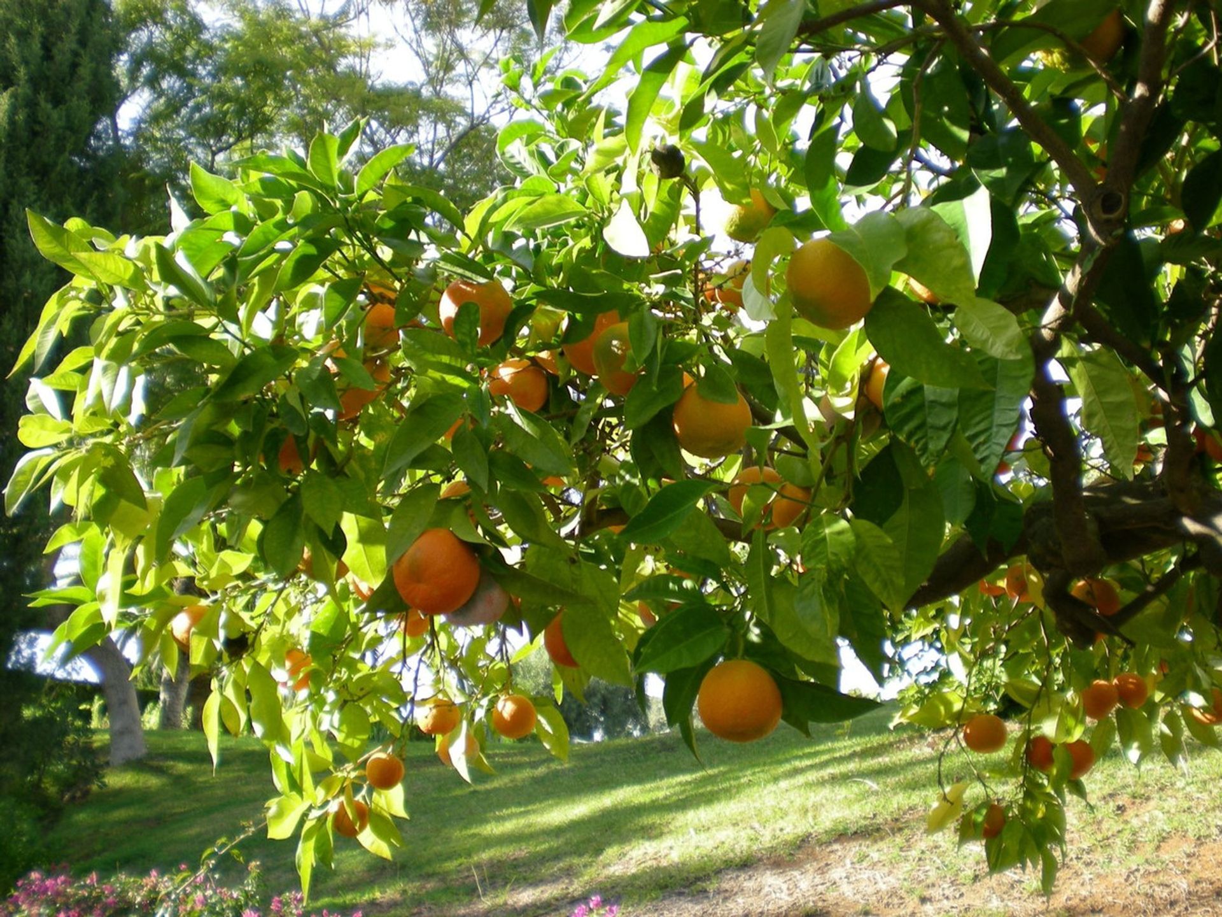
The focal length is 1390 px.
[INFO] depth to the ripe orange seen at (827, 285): 105cm
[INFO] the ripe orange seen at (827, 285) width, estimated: 7cm
